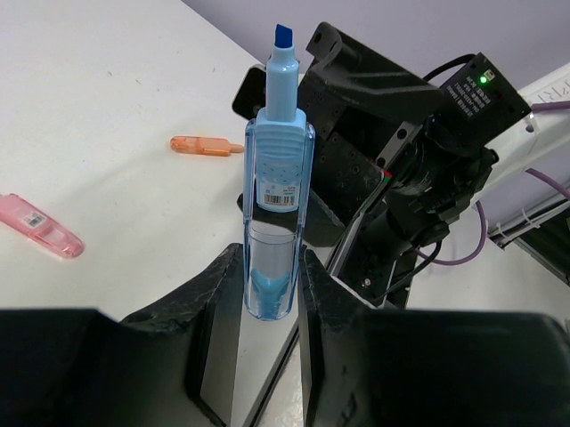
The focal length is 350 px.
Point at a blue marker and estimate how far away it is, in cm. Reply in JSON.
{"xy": [280, 137], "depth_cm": 12.3}
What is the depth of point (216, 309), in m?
0.09
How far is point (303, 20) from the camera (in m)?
0.65
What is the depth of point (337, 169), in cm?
22.4
